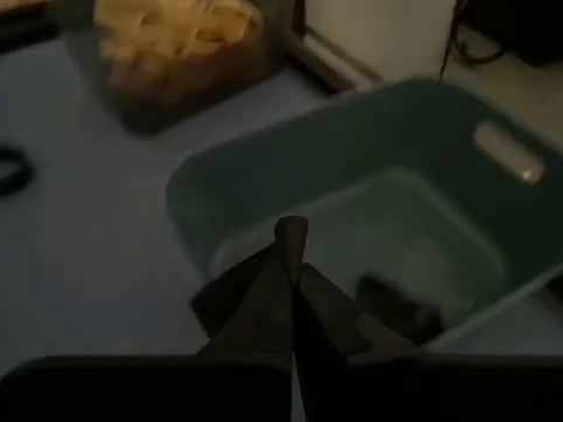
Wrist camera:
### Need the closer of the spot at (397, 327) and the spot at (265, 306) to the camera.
The spot at (265, 306).

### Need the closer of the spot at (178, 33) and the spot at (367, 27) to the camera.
The spot at (178, 33).

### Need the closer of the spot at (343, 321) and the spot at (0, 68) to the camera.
The spot at (343, 321).

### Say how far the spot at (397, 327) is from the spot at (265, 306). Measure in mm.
165 millimeters.

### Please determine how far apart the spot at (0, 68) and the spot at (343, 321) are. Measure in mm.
493 millimeters.

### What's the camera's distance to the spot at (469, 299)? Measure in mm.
239 millimeters.

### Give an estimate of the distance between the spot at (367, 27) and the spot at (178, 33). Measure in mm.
2124 millimeters.

